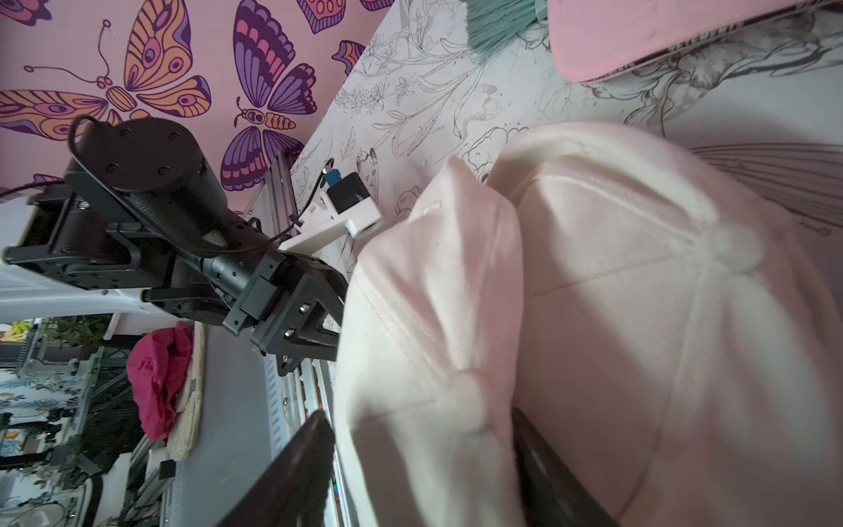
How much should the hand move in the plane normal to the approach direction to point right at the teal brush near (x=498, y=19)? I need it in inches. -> Go 2.9 inches to the right and 5.8 inches up.
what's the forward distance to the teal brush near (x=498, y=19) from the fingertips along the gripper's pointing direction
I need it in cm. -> About 26.2 centimetres, forward only.
